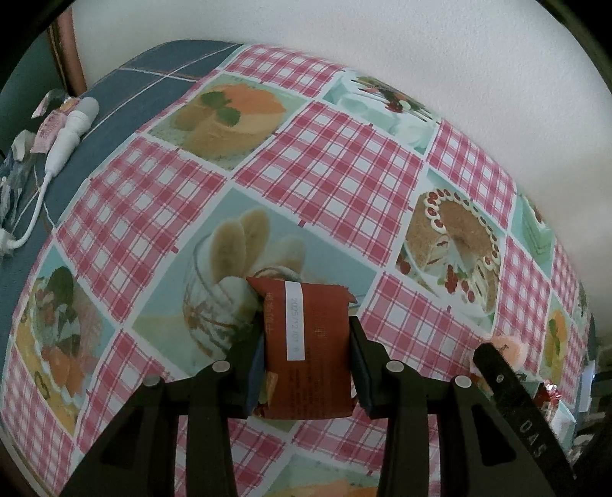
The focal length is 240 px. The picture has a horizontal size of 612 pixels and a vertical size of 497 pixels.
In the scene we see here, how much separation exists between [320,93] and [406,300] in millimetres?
205

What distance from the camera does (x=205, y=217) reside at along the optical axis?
0.468ft

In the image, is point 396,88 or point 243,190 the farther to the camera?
point 396,88

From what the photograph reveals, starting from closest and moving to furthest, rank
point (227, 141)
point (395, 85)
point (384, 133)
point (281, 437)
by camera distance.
point (281, 437)
point (227, 141)
point (384, 133)
point (395, 85)

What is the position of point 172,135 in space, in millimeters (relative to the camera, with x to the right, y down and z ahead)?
(-118, -114, 162)

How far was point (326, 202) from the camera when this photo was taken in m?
0.160

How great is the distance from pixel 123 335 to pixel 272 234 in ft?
0.385

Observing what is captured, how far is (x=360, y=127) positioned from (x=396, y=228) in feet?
0.337

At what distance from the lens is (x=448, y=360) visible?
0.449 ft

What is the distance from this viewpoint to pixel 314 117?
185 mm

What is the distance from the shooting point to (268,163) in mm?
164

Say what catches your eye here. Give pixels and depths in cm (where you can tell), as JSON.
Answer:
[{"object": "white plug", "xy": [73, 130]}, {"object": "desk", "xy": [337, 172], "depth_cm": 17.0}, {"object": "flat rust-brown snack packet", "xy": [308, 352], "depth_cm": 9.5}]

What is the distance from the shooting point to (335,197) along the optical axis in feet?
0.533

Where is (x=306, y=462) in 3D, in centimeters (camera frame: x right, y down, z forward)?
(0.1, 11.8, 10.3)

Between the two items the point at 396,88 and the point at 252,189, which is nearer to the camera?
the point at 252,189

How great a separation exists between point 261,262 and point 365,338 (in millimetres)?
76

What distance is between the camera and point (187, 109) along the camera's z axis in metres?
0.175

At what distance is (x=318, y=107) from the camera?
7.39 inches
